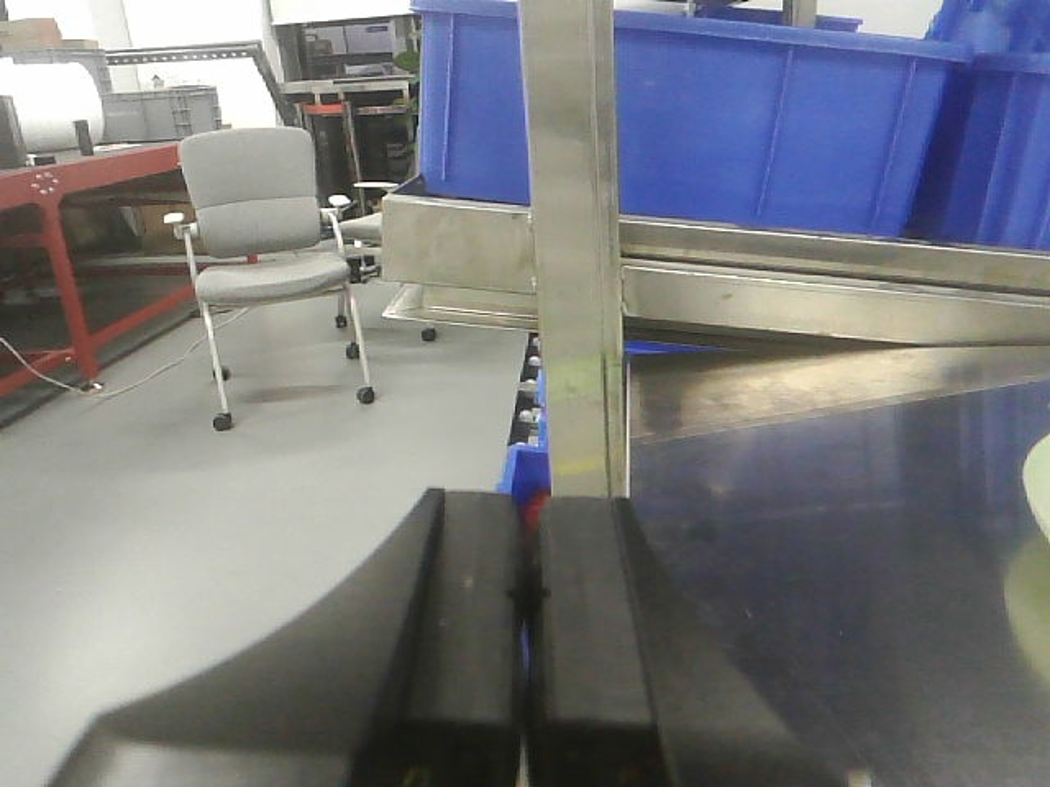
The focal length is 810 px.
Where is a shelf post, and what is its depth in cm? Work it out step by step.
Pixel: (571, 246)
Endpoints: (535, 249), (619, 246)
Size in pixels = √((619 − 535)² + (249 − 246)²) = 84 px
Actual size ≈ 6.2 cm
Depth = focal length × actual size ÷ size in pixels = 810 × 6.2 ÷ 84 = 59.8 cm
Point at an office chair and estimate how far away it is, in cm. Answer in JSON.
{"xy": [263, 230], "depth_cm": 249.8}
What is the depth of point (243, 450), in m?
2.281
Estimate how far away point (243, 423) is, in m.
2.454
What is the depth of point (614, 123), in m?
0.571
